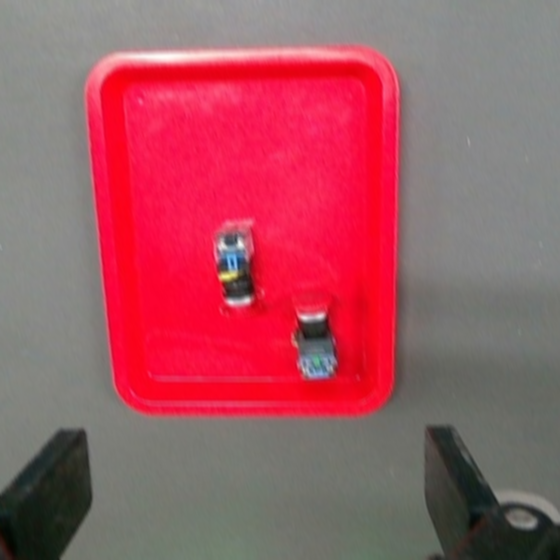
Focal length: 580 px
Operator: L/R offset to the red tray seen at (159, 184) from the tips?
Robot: Left: 0.115 m
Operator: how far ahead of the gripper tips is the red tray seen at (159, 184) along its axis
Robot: 0.374 m
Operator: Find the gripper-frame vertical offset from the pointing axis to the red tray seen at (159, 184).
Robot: Up: 0.088 m
